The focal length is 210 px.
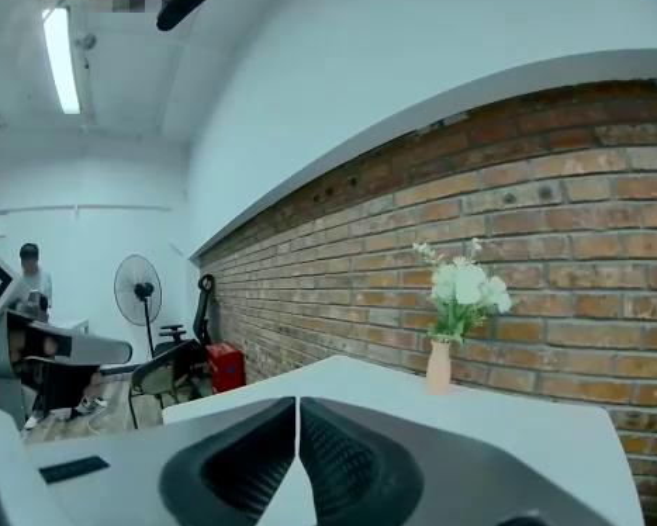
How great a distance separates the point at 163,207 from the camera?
2.194 m

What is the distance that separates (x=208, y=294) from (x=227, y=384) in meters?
0.922

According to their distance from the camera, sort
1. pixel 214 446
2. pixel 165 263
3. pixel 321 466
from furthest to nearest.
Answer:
pixel 165 263
pixel 321 466
pixel 214 446

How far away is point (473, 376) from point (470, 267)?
1.015 ft

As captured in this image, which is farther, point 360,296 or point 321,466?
point 360,296

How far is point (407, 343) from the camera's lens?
0.568m

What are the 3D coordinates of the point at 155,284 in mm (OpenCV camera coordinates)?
(-1904, 202, 1900)

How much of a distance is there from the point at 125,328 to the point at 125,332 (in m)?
0.050

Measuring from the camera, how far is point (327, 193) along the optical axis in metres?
0.823

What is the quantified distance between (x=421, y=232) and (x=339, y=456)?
576mm

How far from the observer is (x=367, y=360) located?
65.6 cm

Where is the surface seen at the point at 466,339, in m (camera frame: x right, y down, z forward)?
(0.343, 0.179, 0.462)

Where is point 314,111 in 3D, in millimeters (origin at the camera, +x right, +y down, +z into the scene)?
(-38, -525, 667)

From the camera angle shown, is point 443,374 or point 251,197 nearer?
point 443,374

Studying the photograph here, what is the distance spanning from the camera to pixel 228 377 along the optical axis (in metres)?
1.295

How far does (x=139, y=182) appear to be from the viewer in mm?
2034

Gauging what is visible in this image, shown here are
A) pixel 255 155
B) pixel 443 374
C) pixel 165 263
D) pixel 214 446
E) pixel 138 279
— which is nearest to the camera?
pixel 214 446

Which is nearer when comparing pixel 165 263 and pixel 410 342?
pixel 410 342

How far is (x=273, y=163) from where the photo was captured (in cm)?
85.1

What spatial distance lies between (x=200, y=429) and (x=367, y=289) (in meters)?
0.644

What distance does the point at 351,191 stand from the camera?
741 millimetres

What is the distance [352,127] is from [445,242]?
0.396 meters

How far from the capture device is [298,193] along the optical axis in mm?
951
